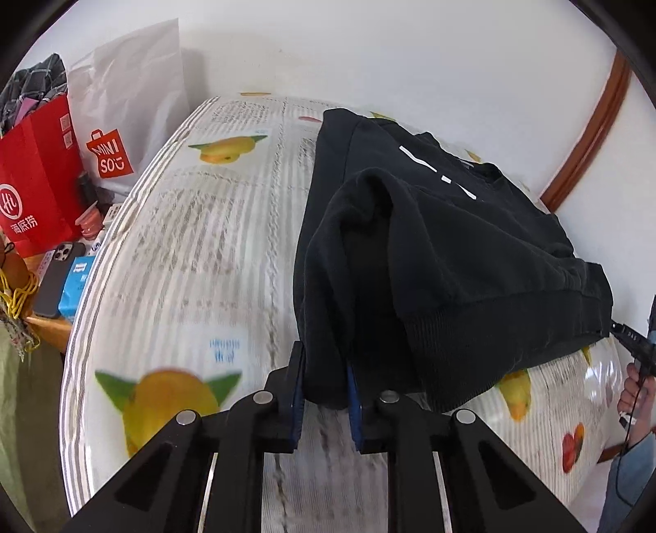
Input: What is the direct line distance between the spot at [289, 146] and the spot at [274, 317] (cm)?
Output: Approximately 19.9cm.
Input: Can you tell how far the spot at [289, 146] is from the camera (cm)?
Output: Depth: 25.1cm.
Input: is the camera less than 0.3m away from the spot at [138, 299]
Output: yes
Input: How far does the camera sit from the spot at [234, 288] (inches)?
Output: 6.1in, roughly.
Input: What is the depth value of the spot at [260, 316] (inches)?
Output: 5.9in or so.
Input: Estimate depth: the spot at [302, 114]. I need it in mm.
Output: The camera is 319mm from the spot at [302, 114].
